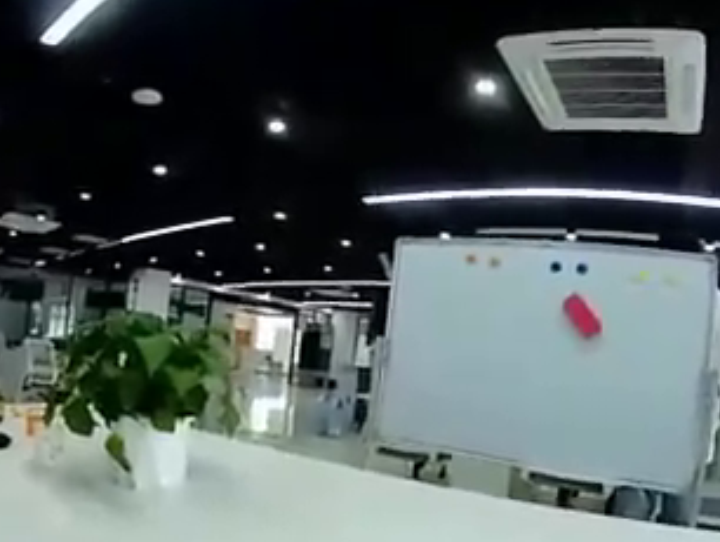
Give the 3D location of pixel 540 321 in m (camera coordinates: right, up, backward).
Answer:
(0.462, -0.119, -1.220)

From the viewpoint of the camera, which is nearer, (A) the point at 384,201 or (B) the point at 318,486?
(B) the point at 318,486

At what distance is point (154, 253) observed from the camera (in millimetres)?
5100

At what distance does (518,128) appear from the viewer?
10.500 ft

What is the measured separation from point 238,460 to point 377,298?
3.440 metres

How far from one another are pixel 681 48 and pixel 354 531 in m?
2.283

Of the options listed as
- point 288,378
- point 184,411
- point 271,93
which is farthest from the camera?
point 288,378

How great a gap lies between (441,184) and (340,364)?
6.093 ft

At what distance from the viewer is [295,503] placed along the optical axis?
78.9 cm

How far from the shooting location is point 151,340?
713mm

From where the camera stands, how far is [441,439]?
129.4 centimetres

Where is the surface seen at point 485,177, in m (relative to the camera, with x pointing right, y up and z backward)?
(1.014, 0.803, -4.016)

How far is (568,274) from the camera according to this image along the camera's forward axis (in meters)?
1.207

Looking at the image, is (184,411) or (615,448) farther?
(615,448)

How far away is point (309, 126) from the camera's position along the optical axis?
11.753 ft

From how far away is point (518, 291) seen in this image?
126.8cm

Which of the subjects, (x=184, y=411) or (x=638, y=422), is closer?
(x=184, y=411)

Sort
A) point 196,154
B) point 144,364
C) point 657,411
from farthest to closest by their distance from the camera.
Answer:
1. point 196,154
2. point 657,411
3. point 144,364

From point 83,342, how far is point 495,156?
133.52 inches

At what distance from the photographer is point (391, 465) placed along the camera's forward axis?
3.681 meters

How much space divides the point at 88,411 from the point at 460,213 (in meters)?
4.386

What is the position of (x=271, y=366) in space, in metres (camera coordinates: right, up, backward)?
(-0.848, -0.886, -4.650)

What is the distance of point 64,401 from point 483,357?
1009 millimetres
